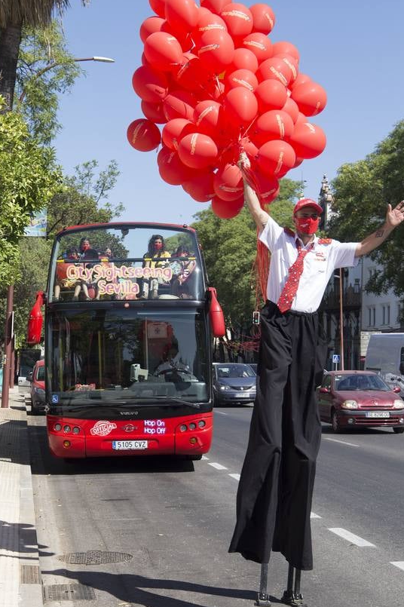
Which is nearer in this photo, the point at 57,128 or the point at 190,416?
the point at 190,416

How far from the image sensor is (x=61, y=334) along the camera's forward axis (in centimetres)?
1480

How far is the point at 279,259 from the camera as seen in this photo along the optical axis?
21.0ft

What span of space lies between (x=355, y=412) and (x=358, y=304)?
5569 cm

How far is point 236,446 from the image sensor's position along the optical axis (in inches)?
791

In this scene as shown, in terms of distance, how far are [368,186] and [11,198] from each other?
3872 centimetres

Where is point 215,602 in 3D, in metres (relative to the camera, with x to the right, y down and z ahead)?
(0.08, 1.92, 6.66)

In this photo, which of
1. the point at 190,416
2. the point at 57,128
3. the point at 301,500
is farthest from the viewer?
the point at 57,128

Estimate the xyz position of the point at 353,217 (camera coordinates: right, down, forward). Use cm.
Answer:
(707, -400, 4816)

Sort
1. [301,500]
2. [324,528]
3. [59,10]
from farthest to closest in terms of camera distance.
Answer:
[59,10]
[324,528]
[301,500]

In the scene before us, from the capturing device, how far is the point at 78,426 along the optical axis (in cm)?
1454

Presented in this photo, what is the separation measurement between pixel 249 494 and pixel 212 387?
28.7 feet

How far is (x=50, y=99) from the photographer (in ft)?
87.4

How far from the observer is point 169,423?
14695 mm

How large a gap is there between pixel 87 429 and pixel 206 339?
2.11 m

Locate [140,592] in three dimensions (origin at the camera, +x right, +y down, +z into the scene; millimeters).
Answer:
(-419, 1967, 7064)

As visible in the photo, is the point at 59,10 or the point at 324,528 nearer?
the point at 324,528

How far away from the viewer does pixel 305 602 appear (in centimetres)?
666

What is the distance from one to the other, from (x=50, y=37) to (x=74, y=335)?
913cm

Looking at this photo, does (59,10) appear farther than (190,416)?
Yes

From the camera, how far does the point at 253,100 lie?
7.04m

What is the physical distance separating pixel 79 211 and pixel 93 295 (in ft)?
78.0

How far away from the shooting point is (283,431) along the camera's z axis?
20.7 feet
